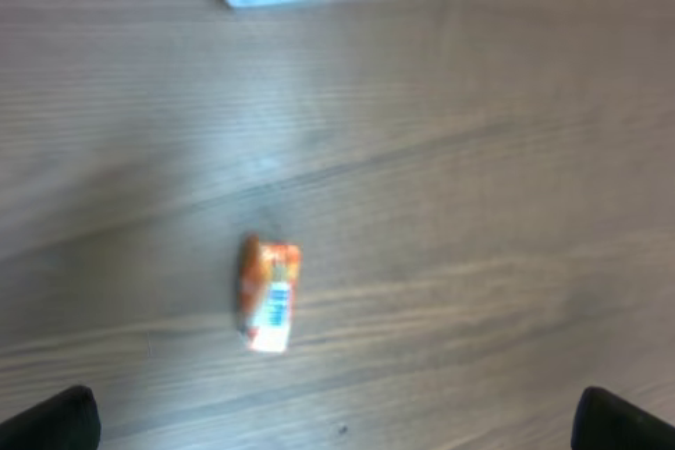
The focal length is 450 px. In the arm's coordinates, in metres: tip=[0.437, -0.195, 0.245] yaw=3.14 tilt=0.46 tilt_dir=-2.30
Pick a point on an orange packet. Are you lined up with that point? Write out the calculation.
Orange packet: pixel (272, 259)
Where the gripper would land: (218, 259)
Error right in the picture: about 0.031 m
Error up in the picture: about 0.005 m
Picture right, in the arm's axes = (cos(yaw), sin(yaw)) = (cos(3.14), sin(3.14)) = (-1.000, 0.002)
Picture up, in the arm's axes = (-sin(yaw), cos(yaw)) = (-0.002, -1.000)
Move = error right * picture right + error up * picture up = 0.031 * (-1.000, 0.002) + 0.005 * (-0.002, -1.000) = (-0.031, -0.005) m
New position = tip + move = (0.437, -0.195) + (-0.031, -0.005) = (0.406, -0.200) m
Length of the move = sqrt((-0.031)^2 + (-0.005)^2) = 0.031 m
Lined up (within 0.02 m)? 0.031 >= 0.02, so no
